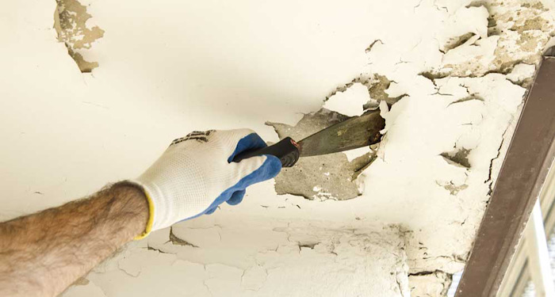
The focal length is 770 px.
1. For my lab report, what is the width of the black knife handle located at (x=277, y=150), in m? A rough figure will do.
around 0.03 m
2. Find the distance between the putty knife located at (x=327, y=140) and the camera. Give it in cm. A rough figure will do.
around 100 cm
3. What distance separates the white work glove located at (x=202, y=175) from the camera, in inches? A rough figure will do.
around 35 in
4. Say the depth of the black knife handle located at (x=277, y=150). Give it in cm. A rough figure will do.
around 95 cm
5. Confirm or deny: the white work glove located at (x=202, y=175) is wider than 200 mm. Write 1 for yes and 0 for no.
0
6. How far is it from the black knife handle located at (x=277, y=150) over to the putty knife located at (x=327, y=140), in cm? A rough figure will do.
around 8 cm
